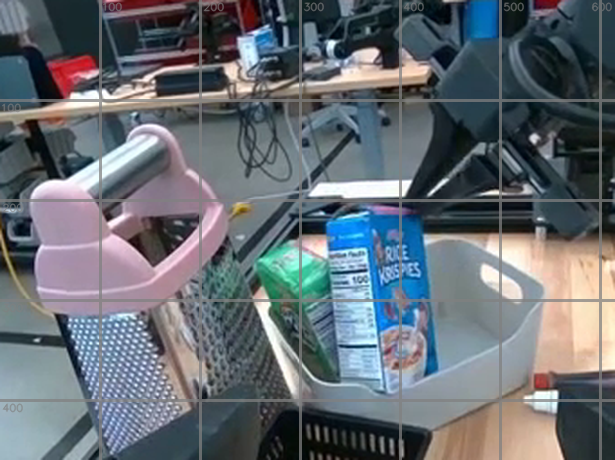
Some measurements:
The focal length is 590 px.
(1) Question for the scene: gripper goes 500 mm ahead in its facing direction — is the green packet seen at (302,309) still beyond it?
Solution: Nope
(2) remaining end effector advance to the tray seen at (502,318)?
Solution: About 394 mm.
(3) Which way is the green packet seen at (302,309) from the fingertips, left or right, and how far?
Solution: It's 54 mm to the left.
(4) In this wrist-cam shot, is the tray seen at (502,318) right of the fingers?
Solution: Yep
